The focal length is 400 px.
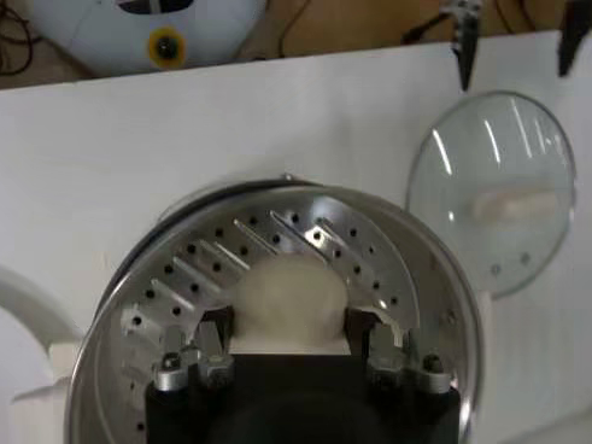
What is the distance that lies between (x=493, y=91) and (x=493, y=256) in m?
0.227

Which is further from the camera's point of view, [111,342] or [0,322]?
[0,322]

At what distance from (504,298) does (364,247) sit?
0.364m

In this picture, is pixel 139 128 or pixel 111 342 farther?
pixel 139 128

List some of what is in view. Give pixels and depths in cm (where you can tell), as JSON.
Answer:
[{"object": "baozi", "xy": [292, 299]}, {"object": "perforated tray", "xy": [193, 272], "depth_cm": 30.0}]

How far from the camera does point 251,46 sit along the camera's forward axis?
1.137 metres

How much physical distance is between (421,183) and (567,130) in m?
0.253

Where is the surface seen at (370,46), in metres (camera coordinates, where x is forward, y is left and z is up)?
(1.255, -0.232, 0.550)

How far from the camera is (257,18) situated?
93.7 centimetres

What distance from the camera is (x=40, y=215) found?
1.264 ft

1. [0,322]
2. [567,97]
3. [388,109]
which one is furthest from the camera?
[567,97]

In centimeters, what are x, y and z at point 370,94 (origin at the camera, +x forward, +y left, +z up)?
(49.2, -9.1, 15.6)

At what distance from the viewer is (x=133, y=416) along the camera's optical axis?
0.954 ft

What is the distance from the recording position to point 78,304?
0.407 meters

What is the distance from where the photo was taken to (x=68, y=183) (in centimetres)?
39.1

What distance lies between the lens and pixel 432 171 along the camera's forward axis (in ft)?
1.740

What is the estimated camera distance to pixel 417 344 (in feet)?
0.562

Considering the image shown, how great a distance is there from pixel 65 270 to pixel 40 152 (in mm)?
124
